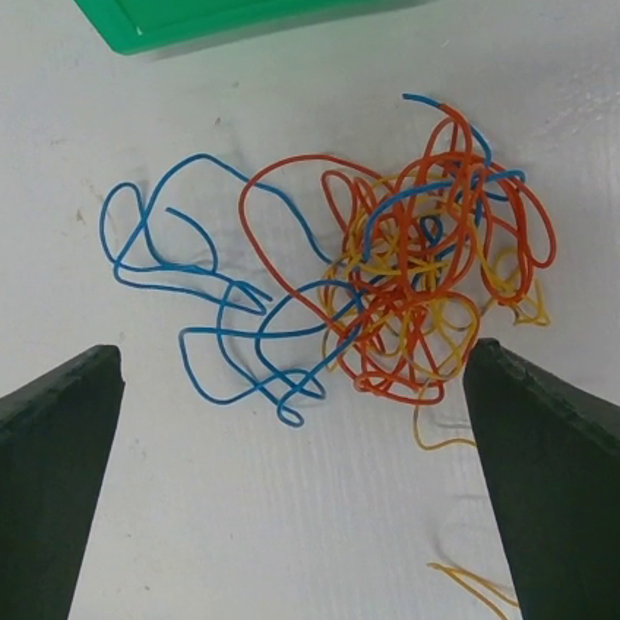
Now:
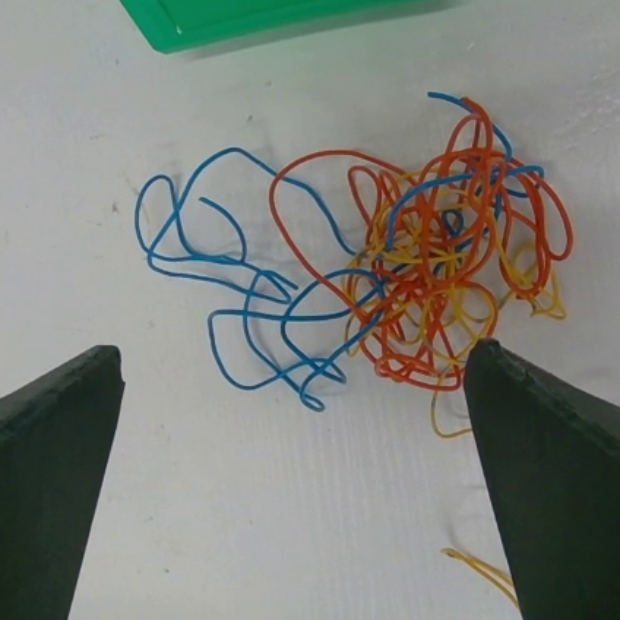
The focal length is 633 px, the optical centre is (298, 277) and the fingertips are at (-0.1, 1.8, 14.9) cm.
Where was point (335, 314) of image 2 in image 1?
[311, 330]
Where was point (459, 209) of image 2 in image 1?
[438, 215]
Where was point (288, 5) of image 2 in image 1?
[254, 3]
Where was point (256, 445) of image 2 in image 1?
[234, 460]
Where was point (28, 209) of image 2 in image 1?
out of view
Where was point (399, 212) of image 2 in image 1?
[376, 220]
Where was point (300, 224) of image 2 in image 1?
[273, 231]
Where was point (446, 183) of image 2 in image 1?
[425, 191]
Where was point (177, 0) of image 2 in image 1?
out of view
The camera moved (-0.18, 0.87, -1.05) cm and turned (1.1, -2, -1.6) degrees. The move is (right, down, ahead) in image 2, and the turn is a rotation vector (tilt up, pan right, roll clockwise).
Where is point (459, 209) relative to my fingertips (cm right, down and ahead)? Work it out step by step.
In image 1: (438, 215)
Lens distortion: small
Corrected for the turn = (438, 215) rotated by (-1.1, 2, 1.6) degrees = (463, 231)
Parallax in y = 231 - 209 = 22 px
Pixels from centre = 231 - 277 = -46 px
Depth = (focal length × move down - pixels from centre × move ahead) / parallax = (633 × 0.87 - (-46) × (-1.05)) / 22 = (550.71 - 48.3) / 22 = 502.41 / 22 = 22.8 cm
Right of the camera = (x - centre x) × depth / focal length = (459 - 298) × 22.8 / 633 = 5.8 cm
Down from the camera = (y - centre y) × depth / focal length = (209 - 277) × 22.8 / 633 = -2.4 cm
From the fingertips = (right, down, depth) - fingertips = (5.8, -2.4, 22.8) - (-0.1, 1.8, 14.9) = (5.9, -4.2, 7.9) cm
Between the fingers? no
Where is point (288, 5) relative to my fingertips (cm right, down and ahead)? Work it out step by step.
In image 1: (254, 3)
Lens distortion: small
Corrected for the turn = (254, 3) rotated by (-1.1, 2, 1.6) degrees = (284, 17)
Parallax in y = 17 - 5 = 12 px
Pixels from centre = 17 - 277 = -260 px
Depth = (focal length × move down - pixels from centre × move ahead) / parallax = (633 × 0.87 - (-260) × (-1.05)) / 12 = (550.71 - 273) / 12 = 277.71 / 12 = 23.1 cm
Right of the camera = (x - centre x) × depth / focal length = (288 - 298) × 23.1 / 633 = -0.4 cm
Down from the camera = (y - centre y) × depth / focal length = (5 - 277) × 23.1 / 633 = -9.9 cm
From the fingertips = (right, down, depth) - fingertips = (-0.4, -9.9, 23.1) - (-0.1, 1.8, 14.9) = (-0.3, -11.7, 8.2) cm
Between the fingers? no
